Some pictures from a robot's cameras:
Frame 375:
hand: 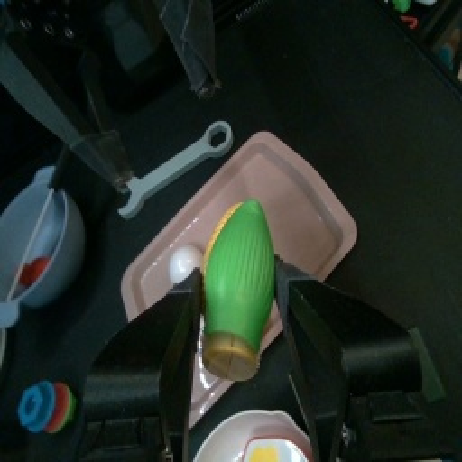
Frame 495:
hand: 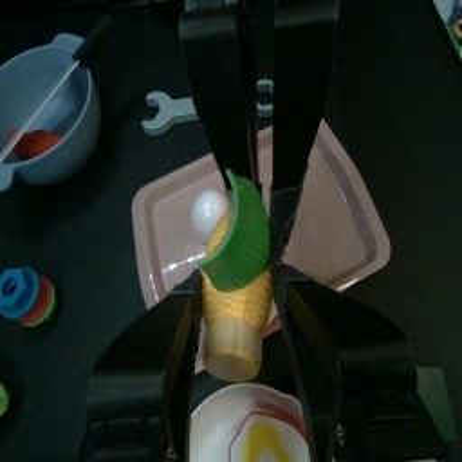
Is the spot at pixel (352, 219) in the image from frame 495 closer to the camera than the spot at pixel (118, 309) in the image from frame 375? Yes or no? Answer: Yes.
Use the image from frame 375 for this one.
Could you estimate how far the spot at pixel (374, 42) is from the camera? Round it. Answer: About 32cm.
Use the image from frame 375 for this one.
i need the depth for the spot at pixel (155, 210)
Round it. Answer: About 33cm.
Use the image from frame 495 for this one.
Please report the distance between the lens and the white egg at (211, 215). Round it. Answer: About 24cm.
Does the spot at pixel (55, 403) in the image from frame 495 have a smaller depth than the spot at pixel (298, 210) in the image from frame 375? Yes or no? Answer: Yes.
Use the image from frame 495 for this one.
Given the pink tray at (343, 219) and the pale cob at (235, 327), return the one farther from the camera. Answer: The pink tray.
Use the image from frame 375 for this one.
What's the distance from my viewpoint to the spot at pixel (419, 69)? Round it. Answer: About 29cm.
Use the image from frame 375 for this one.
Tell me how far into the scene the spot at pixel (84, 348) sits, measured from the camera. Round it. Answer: About 30cm.
